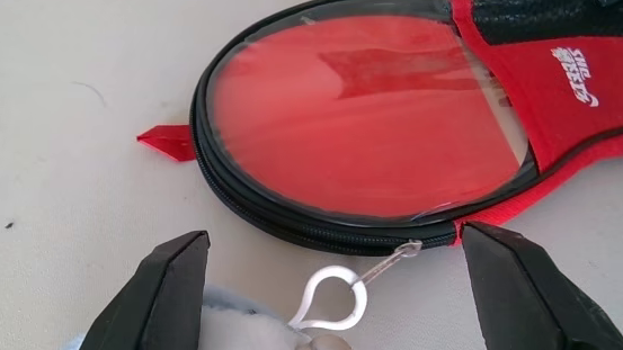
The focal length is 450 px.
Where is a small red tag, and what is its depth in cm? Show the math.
Location: (170, 140)
Edge pixels: (143, 143), (192, 143)
Size in pixels = 192 - 143 = 49 px
True size ≈ 2.4 cm
Distance = focal length * true size / size in pixels = 450 * 2.4 / 49 = 22.0 cm
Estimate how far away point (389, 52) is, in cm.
26.1
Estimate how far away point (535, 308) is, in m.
0.081
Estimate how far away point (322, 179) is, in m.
0.209
